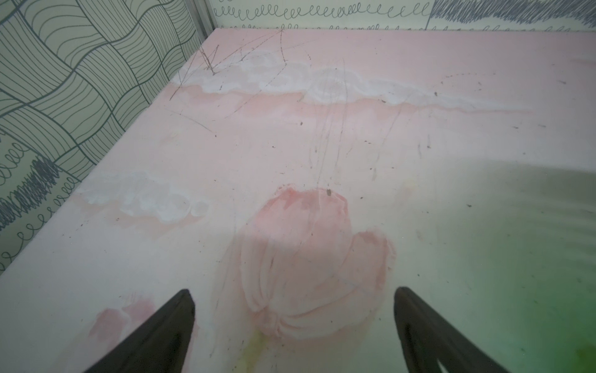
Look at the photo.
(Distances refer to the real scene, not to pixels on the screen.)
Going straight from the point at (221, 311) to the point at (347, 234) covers 10 centimetres.
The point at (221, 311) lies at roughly 14 centimetres from the camera.
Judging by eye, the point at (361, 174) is 19 centimetres from the camera.
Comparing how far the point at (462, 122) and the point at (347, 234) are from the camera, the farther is the point at (462, 122).
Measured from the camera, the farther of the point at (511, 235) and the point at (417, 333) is the point at (511, 235).
